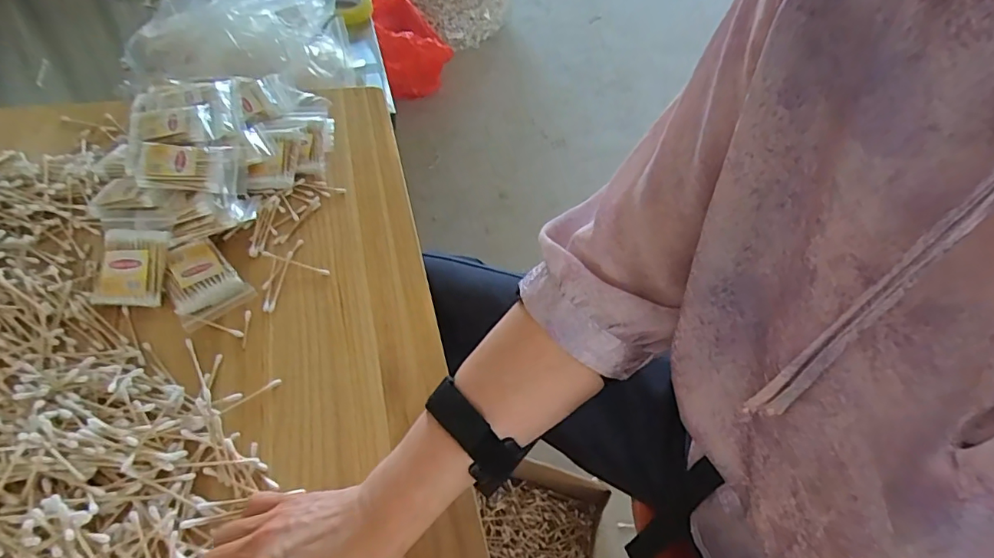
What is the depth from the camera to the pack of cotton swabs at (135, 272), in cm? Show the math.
Edges: (130, 229), (130, 306)
True size across the line of sight ≈ 7.0 cm
Apparent size = 306 − 229 = 77 px
Focal length ≈ 530 px
Depth = focal length × true size / apparent size = 530 × 7.0 / 77 = 48.2 cm
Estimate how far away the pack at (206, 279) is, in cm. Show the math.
Edges: (184, 244), (222, 315)
True size across the line of sight ≈ 7.7 cm
Apparent size = √((222 − 184)² + (315 − 244)²) = 81 px
Depth = focal length × true size / apparent size = 530 × 7.7 / 81 = 50.4 cm
